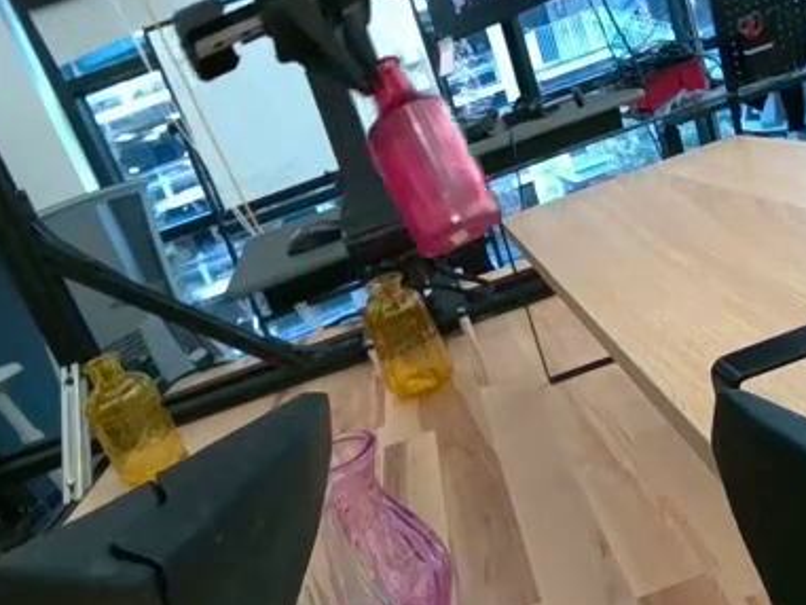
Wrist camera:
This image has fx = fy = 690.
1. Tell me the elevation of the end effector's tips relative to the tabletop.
I'd estimate 207 mm.
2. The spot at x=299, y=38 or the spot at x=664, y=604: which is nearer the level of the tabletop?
It's the spot at x=664, y=604.
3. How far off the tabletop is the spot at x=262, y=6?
Its height is 335 mm.
